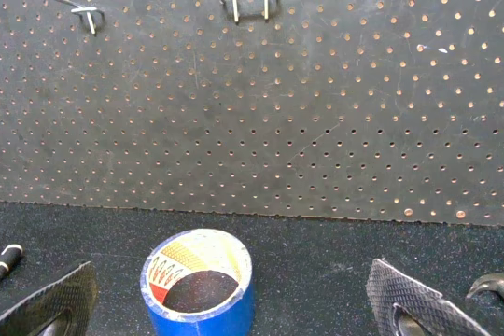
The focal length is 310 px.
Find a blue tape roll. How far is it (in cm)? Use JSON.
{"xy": [210, 244], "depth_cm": 26.9}
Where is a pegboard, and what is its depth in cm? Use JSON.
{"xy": [339, 110], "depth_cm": 31.1}
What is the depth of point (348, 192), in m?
0.340
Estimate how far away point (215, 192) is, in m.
0.370
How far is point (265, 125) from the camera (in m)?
0.329
